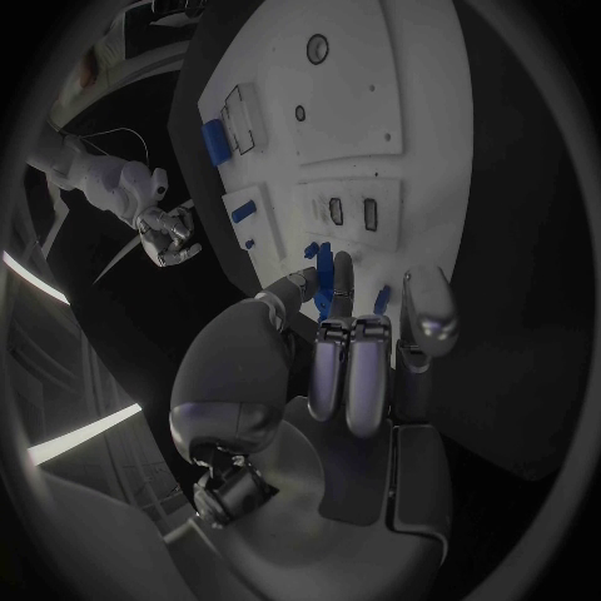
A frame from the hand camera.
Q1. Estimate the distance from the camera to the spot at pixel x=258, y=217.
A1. 0.247 metres

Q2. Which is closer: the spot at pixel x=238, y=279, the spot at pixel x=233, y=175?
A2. the spot at pixel x=233, y=175

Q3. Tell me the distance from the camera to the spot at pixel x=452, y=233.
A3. 0.095 metres

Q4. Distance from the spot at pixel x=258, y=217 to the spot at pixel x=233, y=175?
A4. 0.090 metres

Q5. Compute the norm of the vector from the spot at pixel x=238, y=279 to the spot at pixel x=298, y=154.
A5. 0.473 metres

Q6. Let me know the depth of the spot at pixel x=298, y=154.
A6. 0.147 metres

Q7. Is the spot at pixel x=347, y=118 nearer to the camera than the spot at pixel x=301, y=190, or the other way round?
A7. the spot at pixel x=347, y=118

